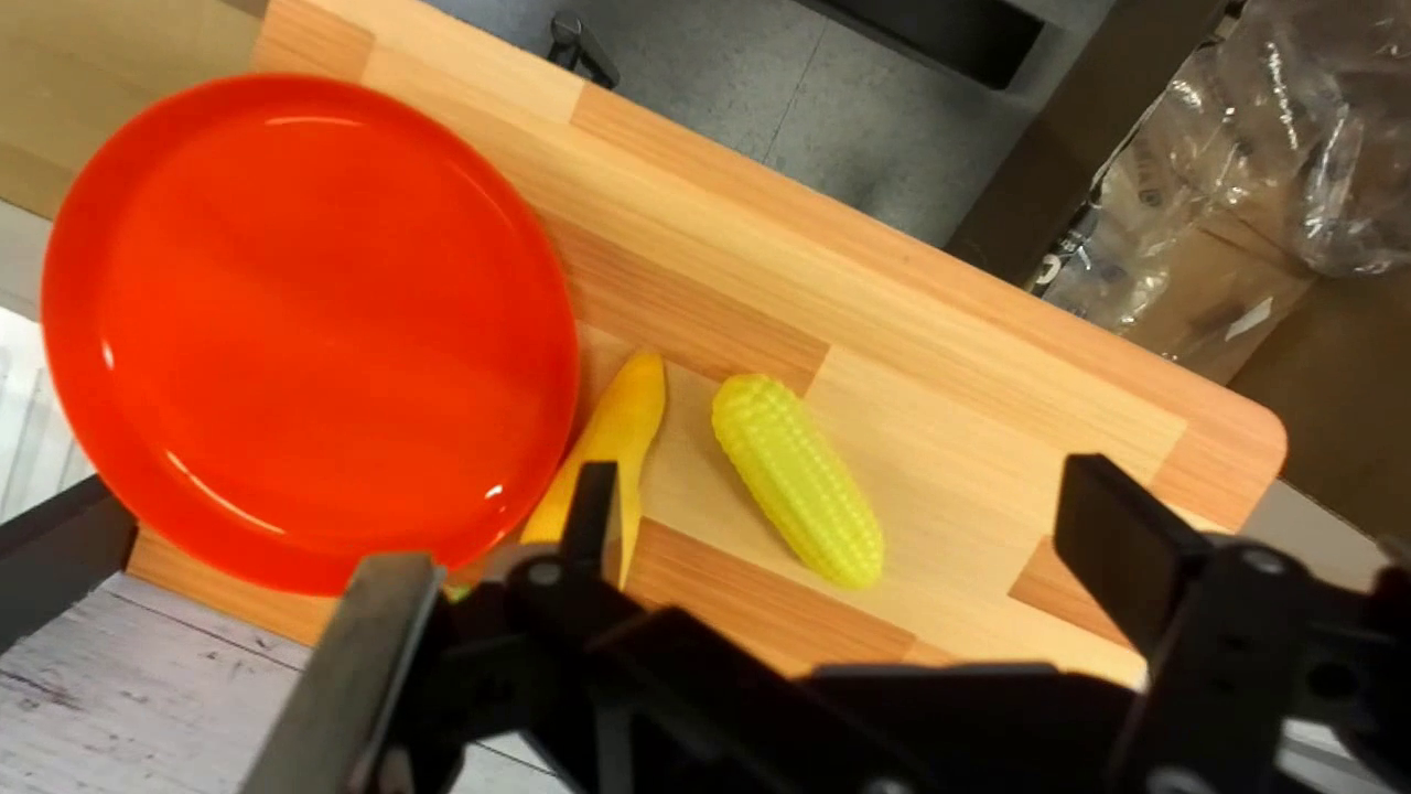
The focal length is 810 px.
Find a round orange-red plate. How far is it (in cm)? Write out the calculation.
Pixel: (305, 318)
Edges: (56, 386), (559, 273)
Size in pixels = √((559 − 56)² + (386 − 273)²) = 516 px
Actual size ≈ 17.9 cm
Depth = focal length × actual size / size in pixels = 810 × 17.9 / 516 = 28.1 cm
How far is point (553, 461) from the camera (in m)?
0.29
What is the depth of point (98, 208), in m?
0.28
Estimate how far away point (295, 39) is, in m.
0.28
